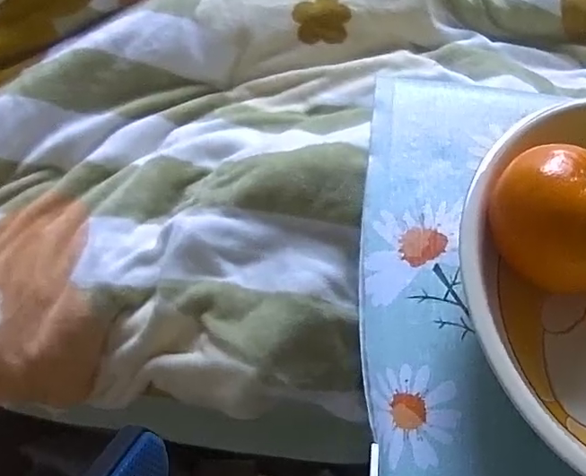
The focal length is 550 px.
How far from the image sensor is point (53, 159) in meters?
0.544

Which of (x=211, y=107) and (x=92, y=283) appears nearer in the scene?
(x=92, y=283)

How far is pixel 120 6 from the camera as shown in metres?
0.632

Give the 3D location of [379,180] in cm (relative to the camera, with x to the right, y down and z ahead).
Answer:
(3.9, -2.7, 25.2)

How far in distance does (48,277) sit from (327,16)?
397 mm

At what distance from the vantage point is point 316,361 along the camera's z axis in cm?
39.5

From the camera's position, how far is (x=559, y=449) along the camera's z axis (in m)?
0.142

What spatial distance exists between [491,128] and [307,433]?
1.157 ft

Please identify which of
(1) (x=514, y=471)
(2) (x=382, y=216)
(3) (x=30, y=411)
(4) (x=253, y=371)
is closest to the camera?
(1) (x=514, y=471)

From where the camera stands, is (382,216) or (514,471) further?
(382,216)

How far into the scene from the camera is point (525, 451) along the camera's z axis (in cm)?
17.6

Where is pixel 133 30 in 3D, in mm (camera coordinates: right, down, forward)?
(-187, -231, 577)

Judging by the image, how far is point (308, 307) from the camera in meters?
0.402

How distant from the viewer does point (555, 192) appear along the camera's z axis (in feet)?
0.571

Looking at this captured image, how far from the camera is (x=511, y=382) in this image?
0.157m

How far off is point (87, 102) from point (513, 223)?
507mm

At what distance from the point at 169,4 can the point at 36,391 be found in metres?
0.433

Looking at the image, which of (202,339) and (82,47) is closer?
(202,339)

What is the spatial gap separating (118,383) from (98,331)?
5.1 cm

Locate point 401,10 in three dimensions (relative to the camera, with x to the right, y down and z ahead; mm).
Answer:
(115, -264, 591)

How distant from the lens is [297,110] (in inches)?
22.31

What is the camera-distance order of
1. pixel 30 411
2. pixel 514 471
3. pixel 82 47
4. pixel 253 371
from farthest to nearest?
1. pixel 82 47
2. pixel 30 411
3. pixel 253 371
4. pixel 514 471

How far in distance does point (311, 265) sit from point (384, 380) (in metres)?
0.227
